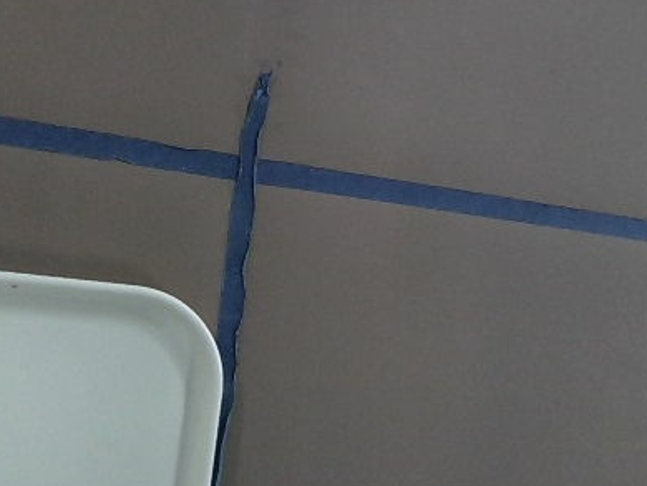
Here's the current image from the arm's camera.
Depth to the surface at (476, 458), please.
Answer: 32.6 centimeters
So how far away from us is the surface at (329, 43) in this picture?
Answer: 30.7 centimeters
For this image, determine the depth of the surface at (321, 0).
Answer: 30.7 centimeters
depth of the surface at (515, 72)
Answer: 33.8 centimeters
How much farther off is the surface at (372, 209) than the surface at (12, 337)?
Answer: 5.0 centimeters
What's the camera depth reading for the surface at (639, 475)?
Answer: 35.5 centimeters
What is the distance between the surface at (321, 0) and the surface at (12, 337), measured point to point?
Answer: 17.2 centimeters
